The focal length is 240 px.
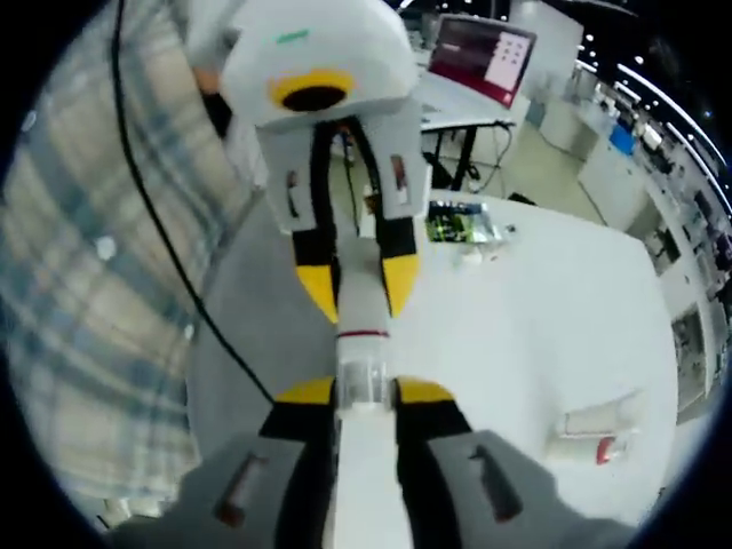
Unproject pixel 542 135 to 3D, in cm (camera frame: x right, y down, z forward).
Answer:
(267.4, -207.1, 243.4)

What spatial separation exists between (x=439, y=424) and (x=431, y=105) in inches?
20.66

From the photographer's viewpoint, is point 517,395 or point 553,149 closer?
point 517,395

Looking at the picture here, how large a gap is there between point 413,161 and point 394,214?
31 mm

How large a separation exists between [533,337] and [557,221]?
1.191 ft

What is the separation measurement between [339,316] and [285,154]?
9.6cm

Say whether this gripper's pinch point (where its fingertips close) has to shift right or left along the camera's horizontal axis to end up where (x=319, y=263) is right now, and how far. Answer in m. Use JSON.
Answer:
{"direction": "left", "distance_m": 0.038}

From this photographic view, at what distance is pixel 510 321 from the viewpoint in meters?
0.343

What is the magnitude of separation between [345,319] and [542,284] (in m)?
0.439

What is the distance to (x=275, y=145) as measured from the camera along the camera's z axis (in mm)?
113

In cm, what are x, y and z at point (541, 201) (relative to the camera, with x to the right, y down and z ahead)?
(152.0, -61.0, 160.2)

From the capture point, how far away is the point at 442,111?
0.379 meters

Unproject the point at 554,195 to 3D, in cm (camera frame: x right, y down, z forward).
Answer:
(179.3, -73.7, 167.4)

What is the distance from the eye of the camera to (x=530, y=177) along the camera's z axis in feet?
5.844

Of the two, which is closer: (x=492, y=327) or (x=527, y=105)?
(x=492, y=327)

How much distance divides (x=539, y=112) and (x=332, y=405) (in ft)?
14.502

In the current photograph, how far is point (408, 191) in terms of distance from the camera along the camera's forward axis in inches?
4.80

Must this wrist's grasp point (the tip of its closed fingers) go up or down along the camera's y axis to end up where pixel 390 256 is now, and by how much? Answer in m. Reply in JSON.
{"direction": "up", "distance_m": 0.064}

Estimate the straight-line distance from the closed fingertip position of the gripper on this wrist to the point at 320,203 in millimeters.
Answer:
102

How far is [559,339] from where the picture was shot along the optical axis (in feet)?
1.047

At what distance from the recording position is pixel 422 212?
12.7cm

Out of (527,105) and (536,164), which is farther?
(536,164)

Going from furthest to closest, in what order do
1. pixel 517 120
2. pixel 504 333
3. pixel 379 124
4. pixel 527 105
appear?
pixel 517 120, pixel 527 105, pixel 504 333, pixel 379 124

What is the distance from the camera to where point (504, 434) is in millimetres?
249

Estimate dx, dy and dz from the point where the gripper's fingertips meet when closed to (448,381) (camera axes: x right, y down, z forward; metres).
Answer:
(0.106, 0.100, 0.173)

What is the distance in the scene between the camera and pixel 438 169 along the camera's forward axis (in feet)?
5.020

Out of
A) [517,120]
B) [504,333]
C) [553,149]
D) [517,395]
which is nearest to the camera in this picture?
[517,395]
